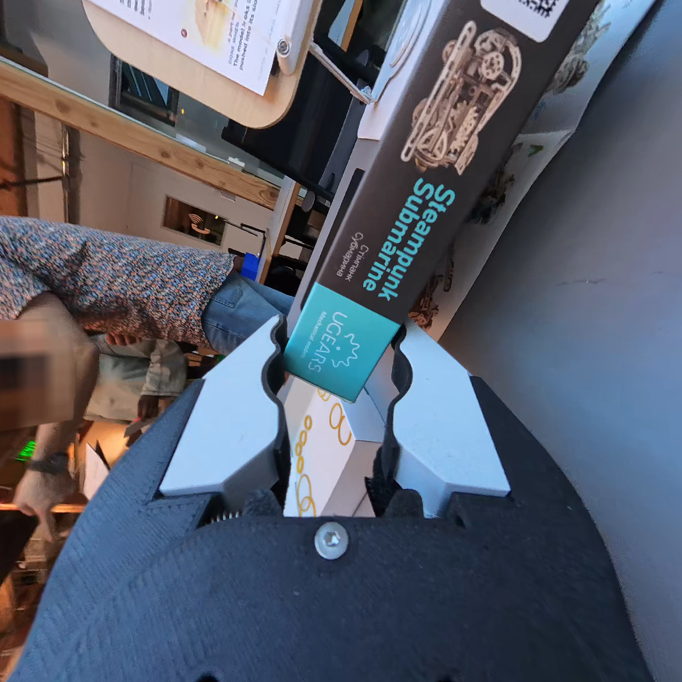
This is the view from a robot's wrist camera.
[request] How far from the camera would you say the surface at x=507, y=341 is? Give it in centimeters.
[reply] The depth is 14.6 cm.
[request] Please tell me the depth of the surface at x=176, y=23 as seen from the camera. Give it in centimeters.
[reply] About 29.4 cm.
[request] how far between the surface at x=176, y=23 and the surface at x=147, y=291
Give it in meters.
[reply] It's about 0.657 m.
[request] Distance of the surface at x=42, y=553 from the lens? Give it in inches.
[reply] 180.1 in or so.
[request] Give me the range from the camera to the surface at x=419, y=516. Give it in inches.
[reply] Looks like 2.2 in.
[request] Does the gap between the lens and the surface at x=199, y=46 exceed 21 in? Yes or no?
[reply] no
